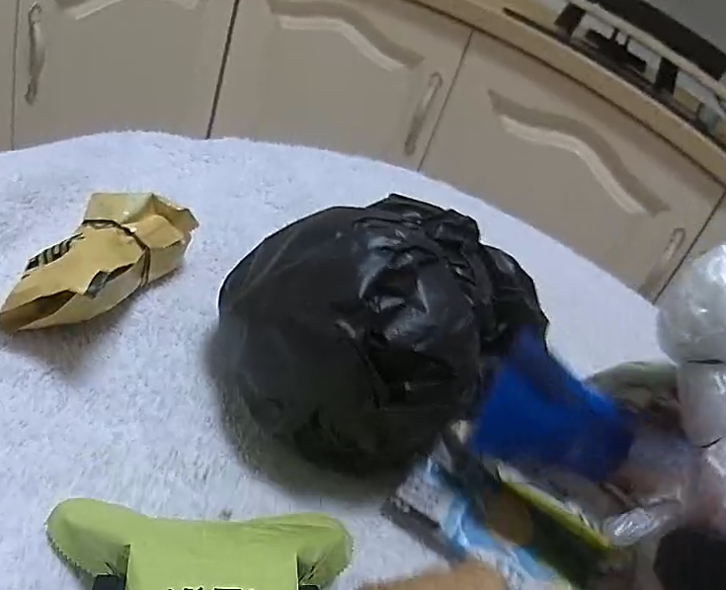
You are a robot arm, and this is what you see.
pixel (x=505, y=54) depth value ... 921 mm
Distance (the green snack packet at (x=192, y=537), the stove at (x=646, y=33)) ... 1050 mm
the green snack packet at (x=192, y=537) depth estimate ... 108 mm
pixel (x=446, y=43) distance from pixel (x=239, y=2) ... 386 mm
